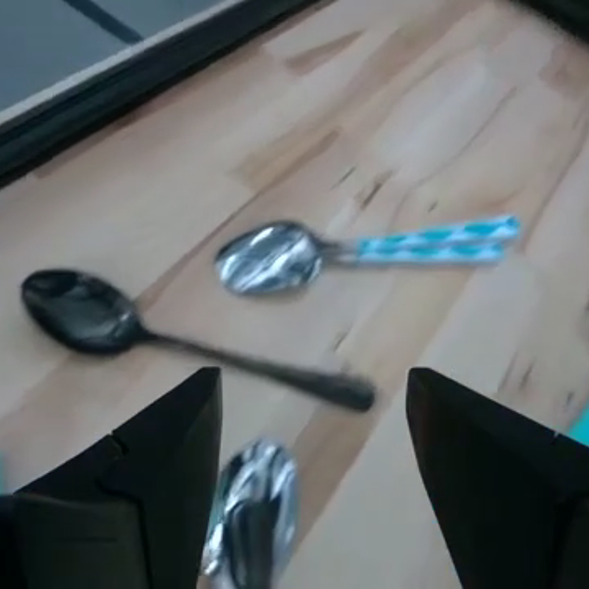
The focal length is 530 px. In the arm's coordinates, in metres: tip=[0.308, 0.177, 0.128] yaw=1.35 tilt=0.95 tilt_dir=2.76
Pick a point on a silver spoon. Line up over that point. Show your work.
Silver spoon: at (254, 490)
Where the gripper would land: (225, 512)
Error right in the picture ≈ 0.010 m
Error up in the picture ≈ 0.008 m
Picture right, in the arm's axes = (cos(yaw), sin(yaw)) = (cos(1.35), sin(1.35)) = (0.219, 0.976)
Picture up, in the arm's axes = (-sin(yaw), cos(yaw)) = (-0.976, 0.219)
Move = error right * picture right + error up * picture up = 0.010 * (0.219, 0.976) + 0.008 * (-0.976, 0.219) = (-0.006, 0.012) m
Goal = tip + move = (0.308, 0.177) + (-0.006, 0.012) = (0.302, 0.189) m
Distance to move = sqrt((-0.006)^2 + 0.012^2) = 0.013 m
Lined up before the move (within 0.02 m)? 0.013 < 0.02, so yes
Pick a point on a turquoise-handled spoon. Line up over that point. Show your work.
Turquoise-handled spoon: at (270, 259)
Where the gripper would land: (225, 512)
Error right in the picture ≈ 0.018 m
Error up in the picture ≈ 0.129 m
Picture right, in the arm's axes = (cos(yaw), sin(yaw)) = (cos(1.35), sin(1.35)) = (0.219, 0.976)
Picture up, in the arm's axes = (-sin(yaw), cos(yaw)) = (-0.976, 0.219)
Move = error right * picture right + error up * picture up = 0.018 * (0.219, 0.976) + 0.129 * (-0.976, 0.219) = (-0.122, 0.046) m
Goal = tip + move = (0.308, 0.177) + (-0.122, 0.046) = (0.186, 0.223) m
Distance to move = sqrt((-0.122)^2 + 0.046^2) = 0.130 m
Lined up before the move (within 0.02 m)? 0.130 >= 0.02, so no
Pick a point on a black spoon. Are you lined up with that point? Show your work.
Black spoon: at (92, 311)
Where the gripper would land: (225, 512)
Error right in the picture ≈ -0.064 m
Error up in the picture ≈ 0.080 m
Picture right, in the arm's axes = (cos(yaw), sin(yaw)) = (cos(1.35), sin(1.35)) = (0.219, 0.976)
Picture up, in the arm's axes = (-sin(yaw), cos(yaw)) = (-0.976, 0.219)
Move = error right * picture right + error up * picture up = -0.064 * (0.219, 0.976) + 0.080 * (-0.976, 0.219) = (-0.092, -0.045) m
Goal = tip + move = (0.308, 0.177) + (-0.092, -0.045) = (0.216, 0.132) m
Distance to move = sqrt((-0.092)^2 + (-0.045)^2) = 0.102 m
Lined up (within 0.02 m)? 0.102 >= 0.02, so no
